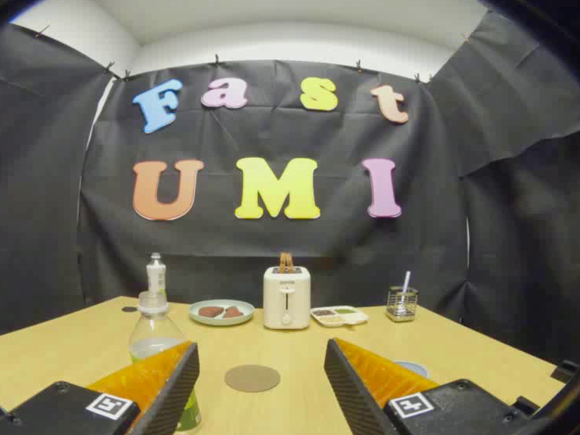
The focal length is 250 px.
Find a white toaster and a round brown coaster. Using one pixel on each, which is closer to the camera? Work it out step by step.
White toaster: at (288, 296), depth ~ 61.1 cm
Round brown coaster: at (252, 379), depth ~ 36.0 cm
Compare the depths: 36.0 < 61.1
Closer to the camera: round brown coaster
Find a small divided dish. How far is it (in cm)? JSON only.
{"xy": [340, 316], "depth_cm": 66.5}
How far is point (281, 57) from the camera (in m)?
0.960
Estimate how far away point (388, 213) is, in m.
0.952
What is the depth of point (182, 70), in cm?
96.8
